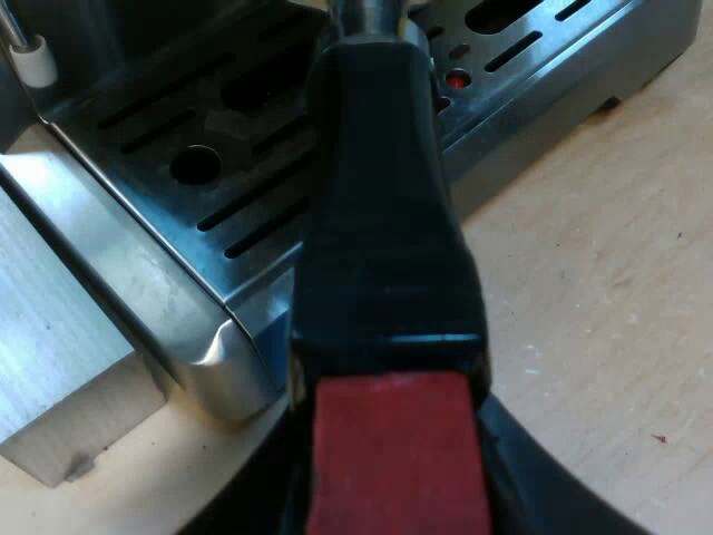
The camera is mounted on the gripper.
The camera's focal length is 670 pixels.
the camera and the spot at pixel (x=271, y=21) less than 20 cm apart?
no
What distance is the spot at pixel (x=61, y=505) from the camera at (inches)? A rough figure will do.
10 in
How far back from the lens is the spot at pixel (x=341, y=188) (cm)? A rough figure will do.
10 cm
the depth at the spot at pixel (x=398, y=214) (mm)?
95 mm
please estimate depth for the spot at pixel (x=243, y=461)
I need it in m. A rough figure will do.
0.09 m
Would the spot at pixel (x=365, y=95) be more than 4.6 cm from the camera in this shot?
yes
